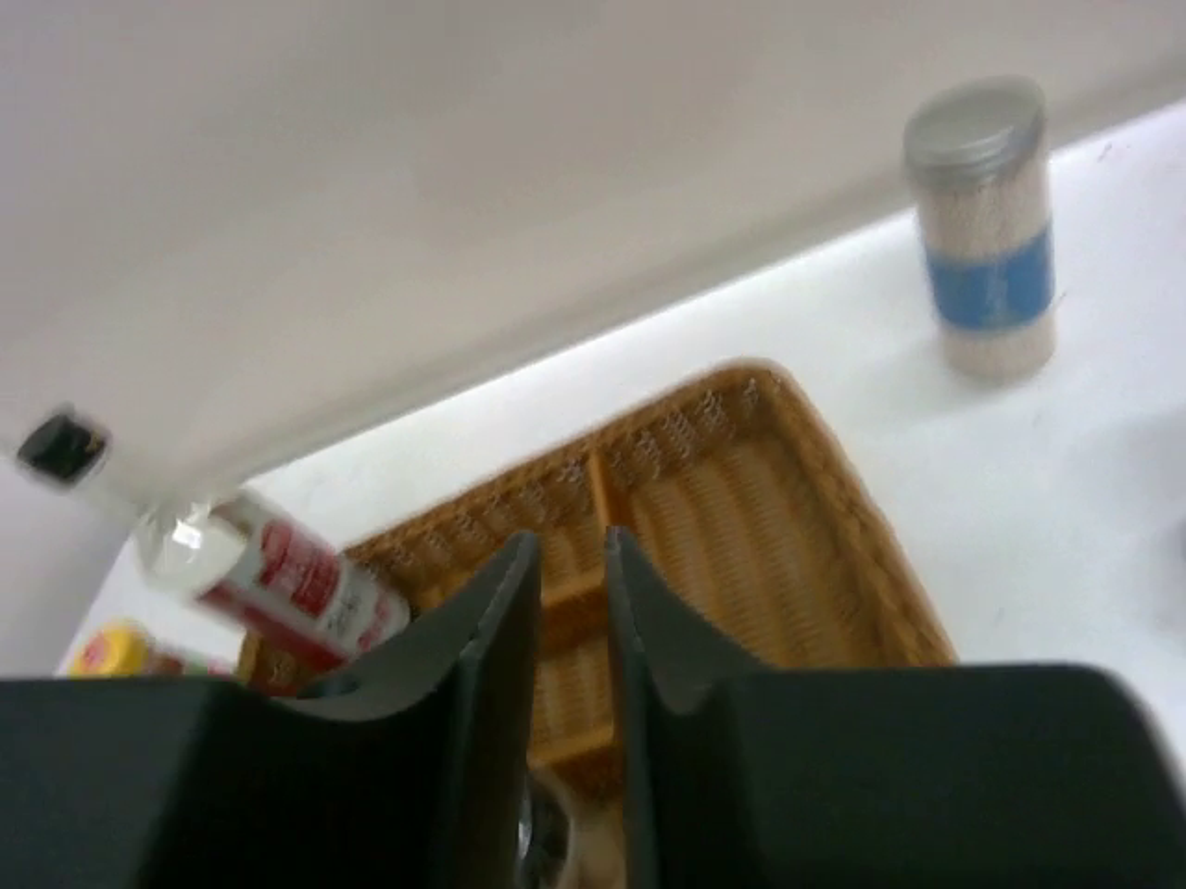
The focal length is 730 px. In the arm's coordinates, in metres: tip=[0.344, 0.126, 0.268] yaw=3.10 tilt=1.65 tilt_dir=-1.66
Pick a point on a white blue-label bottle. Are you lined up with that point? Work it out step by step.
White blue-label bottle: at (979, 232)
Where the gripper would land if it went straight down: (857, 862)
Offset right in the image ≈ 0.145 m
Offset up in the image ≈ 0.226 m
Image right, in the arm's axes = (cos(yaw), sin(yaw)) = (cos(3.10), sin(3.10)) = (-0.999, 0.042)
Image up, in the arm's axes = (-sin(yaw), cos(yaw)) = (-0.042, -0.999)
Move = offset right × image right + offset up × image up = 0.145 × (-0.999, 0.042) + 0.226 × (-0.042, -0.999) = (-0.154, -0.220) m
Goal = tip + move = (0.344, 0.126) + (-0.154, -0.220) = (0.190, -0.094) m
Distance to move = √((-0.154)² + (-0.220)²) = 0.269 m
Lined up (within 0.02 m)? 0.269 ≥ 0.02, so no
